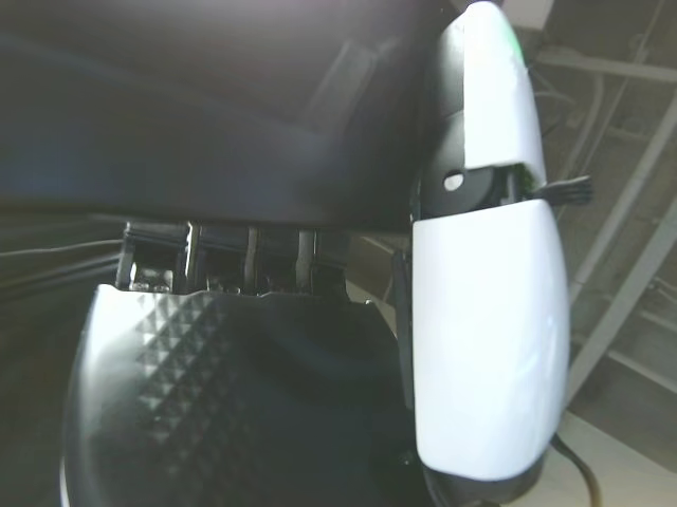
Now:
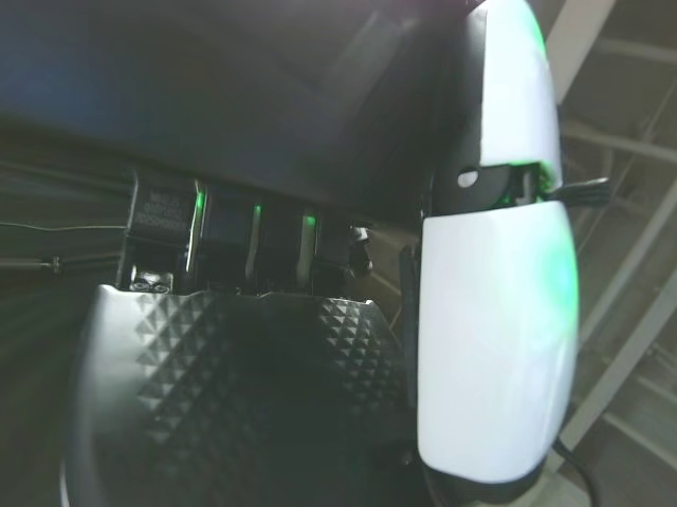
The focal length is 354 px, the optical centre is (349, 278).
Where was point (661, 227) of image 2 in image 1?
[659, 155]
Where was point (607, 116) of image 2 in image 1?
[595, 36]
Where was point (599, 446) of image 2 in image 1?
[605, 382]
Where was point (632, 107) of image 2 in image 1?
[621, 22]
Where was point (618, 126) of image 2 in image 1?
[607, 46]
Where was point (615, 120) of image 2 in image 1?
[603, 40]
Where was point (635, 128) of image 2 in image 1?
[626, 46]
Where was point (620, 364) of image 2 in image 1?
[622, 301]
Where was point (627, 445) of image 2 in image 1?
[633, 379]
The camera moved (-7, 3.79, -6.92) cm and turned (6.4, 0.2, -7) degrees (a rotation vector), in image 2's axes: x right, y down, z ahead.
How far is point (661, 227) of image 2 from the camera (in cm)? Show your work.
In image 1: (659, 155)
Lens distortion: too large to triangulate
Estimated depth ≈ 159.8 cm
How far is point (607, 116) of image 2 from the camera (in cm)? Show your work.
In image 1: (595, 36)
Lens distortion: too large to triangulate
Estimated depth ≈ 181.4 cm
